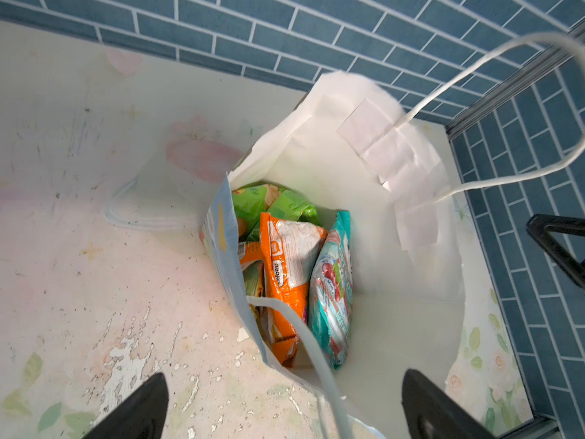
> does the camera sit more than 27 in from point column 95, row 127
Nope
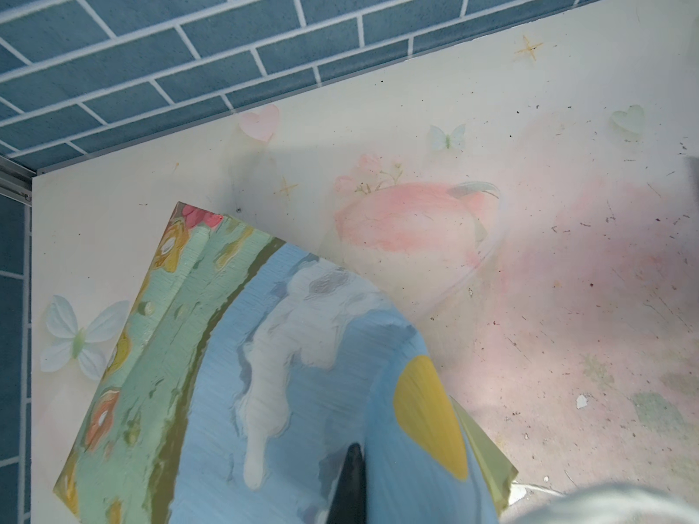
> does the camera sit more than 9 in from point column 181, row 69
Yep
